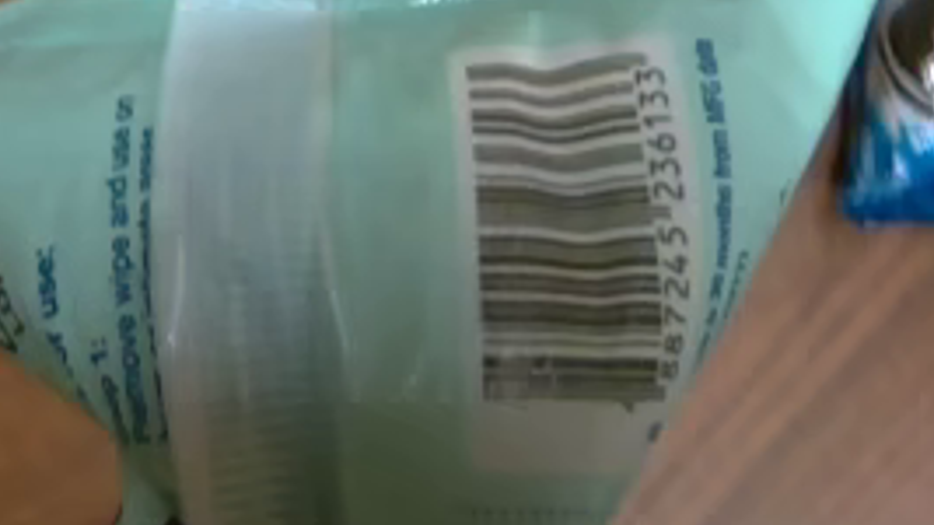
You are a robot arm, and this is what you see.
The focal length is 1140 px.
Suppose the picture is mirrored left-to-right. Is the teal packet near x=341, y=183 then to the left or right of the barcode? Answer in JSON. -> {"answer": "right"}
If the arm picks up the barcode and sets it down on the teal packet near x=341, y=183, is its sideways motion in the image rightward? Answer in JSON. -> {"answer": "no"}
